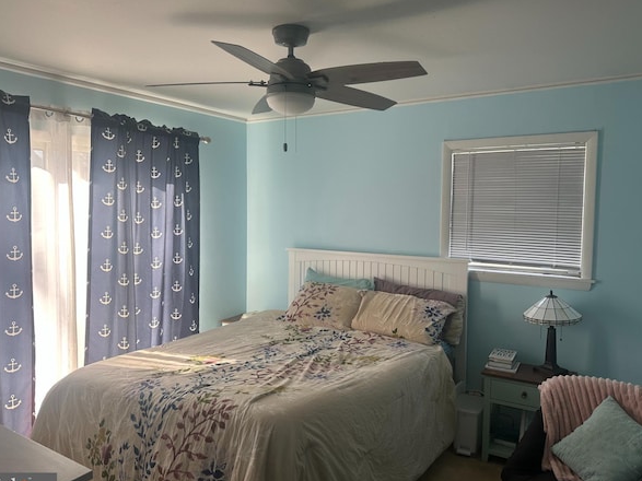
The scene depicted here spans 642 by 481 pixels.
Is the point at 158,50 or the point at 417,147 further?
the point at 417,147

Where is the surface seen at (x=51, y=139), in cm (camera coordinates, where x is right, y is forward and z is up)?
(-175, 324, 66)

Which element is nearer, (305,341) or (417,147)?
(305,341)

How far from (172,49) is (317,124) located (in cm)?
185

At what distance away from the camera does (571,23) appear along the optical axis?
7.43ft

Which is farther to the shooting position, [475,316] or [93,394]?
[475,316]

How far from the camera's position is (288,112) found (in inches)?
96.2

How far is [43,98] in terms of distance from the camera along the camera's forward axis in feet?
10.6

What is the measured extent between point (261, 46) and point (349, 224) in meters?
1.94

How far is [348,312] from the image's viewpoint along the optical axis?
3.68m

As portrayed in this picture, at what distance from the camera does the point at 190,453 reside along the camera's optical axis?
2.10 meters

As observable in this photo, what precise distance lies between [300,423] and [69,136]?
2485 millimetres

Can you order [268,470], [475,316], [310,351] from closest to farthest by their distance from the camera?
1. [268,470]
2. [310,351]
3. [475,316]

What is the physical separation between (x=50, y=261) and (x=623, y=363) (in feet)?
12.4

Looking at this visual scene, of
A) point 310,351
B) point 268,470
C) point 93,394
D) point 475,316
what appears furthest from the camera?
point 475,316

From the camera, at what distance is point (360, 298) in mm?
3759

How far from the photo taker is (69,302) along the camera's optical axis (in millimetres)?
3369

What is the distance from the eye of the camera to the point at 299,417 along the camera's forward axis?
2115 millimetres

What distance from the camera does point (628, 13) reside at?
215 cm

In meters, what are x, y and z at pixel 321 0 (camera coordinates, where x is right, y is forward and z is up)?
(0.00, 2.04, 0.99)

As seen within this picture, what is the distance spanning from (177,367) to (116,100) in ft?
6.90

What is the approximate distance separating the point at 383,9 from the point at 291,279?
281 cm

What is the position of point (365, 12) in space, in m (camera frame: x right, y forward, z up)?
(0.20, 2.17, 1.00)
